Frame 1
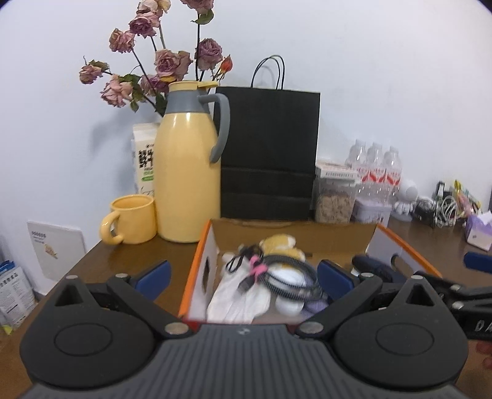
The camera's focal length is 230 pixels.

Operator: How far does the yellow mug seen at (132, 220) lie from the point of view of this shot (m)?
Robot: Roughly 0.404 m.
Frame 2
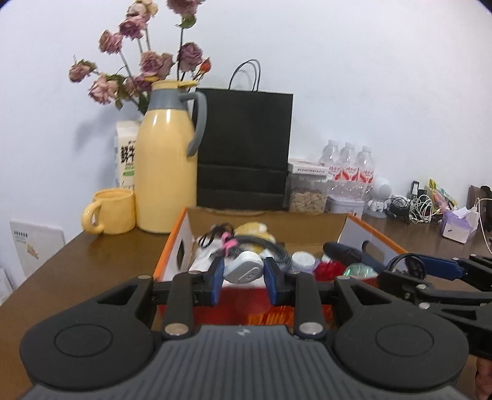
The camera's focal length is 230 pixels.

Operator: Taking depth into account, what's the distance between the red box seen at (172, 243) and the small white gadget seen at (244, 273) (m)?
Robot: My estimate is 0.157 m.
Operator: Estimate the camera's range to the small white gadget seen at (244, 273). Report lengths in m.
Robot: I'd say 0.144 m.
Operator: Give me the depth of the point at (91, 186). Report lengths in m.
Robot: Somewhere near 0.668 m.
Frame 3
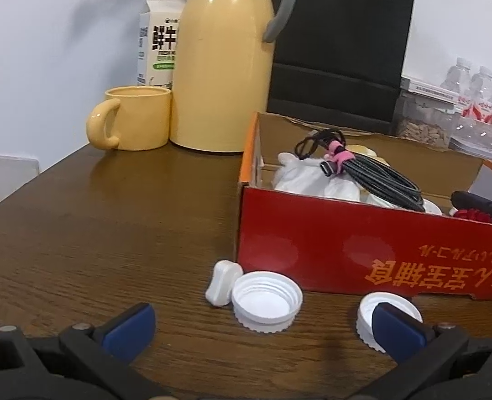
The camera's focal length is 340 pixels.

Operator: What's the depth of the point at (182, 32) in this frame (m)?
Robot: Approximately 0.412 m.
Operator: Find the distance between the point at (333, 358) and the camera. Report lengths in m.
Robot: 0.169 m or so.
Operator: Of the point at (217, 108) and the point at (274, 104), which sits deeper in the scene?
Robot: The point at (274, 104), by depth.
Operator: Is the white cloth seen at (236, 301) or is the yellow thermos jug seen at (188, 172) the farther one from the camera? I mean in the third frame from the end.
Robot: The yellow thermos jug is the farther one.
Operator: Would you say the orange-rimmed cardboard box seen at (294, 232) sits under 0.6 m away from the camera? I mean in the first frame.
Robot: yes
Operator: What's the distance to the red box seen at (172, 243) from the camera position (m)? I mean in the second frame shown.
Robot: Estimated at 0.272 m.
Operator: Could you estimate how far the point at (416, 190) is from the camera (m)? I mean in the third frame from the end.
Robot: About 0.586 m.
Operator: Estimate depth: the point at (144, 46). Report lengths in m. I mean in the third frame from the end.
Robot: Looks like 0.530 m.
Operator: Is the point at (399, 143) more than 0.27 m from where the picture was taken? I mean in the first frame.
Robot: yes
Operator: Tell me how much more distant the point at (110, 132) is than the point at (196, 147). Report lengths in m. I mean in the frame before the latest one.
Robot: About 0.202 m further away.
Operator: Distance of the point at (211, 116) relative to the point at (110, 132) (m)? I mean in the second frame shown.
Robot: The distance is about 0.360 m.
